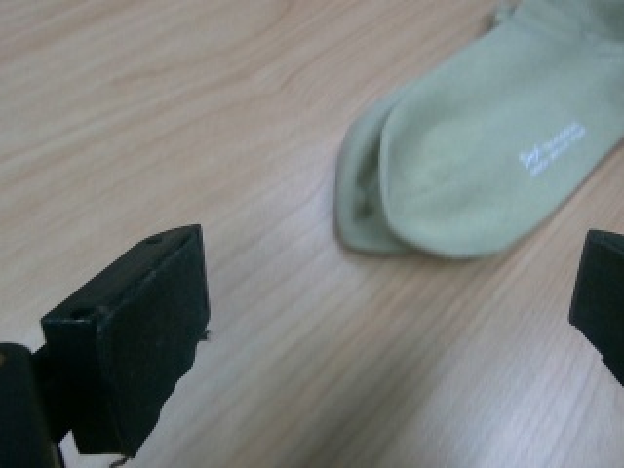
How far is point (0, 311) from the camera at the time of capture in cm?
14.0

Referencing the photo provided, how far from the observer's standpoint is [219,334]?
0.138m

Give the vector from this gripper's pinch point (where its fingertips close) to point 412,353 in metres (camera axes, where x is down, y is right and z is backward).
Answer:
(0.033, 0.012, -0.025)

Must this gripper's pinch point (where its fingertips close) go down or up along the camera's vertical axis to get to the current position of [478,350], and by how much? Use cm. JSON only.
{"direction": "down", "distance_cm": 3.2}

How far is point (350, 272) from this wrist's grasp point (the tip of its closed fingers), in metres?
0.040

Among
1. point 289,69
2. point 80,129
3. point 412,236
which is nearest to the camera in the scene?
point 412,236

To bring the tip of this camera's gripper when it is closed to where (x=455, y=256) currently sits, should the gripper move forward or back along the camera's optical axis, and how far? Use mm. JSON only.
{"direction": "forward", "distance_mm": 38}

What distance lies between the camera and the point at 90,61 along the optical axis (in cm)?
19.3

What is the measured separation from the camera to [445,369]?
0.439ft

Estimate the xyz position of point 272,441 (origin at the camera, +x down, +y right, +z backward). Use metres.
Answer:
(0.060, -0.011, -0.123)

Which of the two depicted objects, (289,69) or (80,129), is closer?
(80,129)

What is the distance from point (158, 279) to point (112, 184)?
10.2cm

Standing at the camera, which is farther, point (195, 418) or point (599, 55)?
point (599, 55)

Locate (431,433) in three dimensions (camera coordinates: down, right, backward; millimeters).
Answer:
(61, 36, -125)

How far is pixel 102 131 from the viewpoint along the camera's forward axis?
0.175 meters

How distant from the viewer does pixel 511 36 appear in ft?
0.602

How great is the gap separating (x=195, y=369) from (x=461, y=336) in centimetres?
8.6

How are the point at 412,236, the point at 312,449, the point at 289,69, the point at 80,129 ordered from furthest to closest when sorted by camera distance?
the point at 289,69
the point at 80,129
the point at 412,236
the point at 312,449

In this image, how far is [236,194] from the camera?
163 millimetres

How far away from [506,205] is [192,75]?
5.74 inches

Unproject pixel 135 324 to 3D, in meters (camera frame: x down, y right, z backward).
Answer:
(0.015, -0.028, -0.070)

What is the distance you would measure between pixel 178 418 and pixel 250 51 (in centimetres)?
15.8

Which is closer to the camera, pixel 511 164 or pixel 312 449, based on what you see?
pixel 312 449

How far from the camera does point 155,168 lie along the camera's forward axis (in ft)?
0.550

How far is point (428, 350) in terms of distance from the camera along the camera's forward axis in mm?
137

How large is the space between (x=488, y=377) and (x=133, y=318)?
11.1 cm

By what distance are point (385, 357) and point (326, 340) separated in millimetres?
20
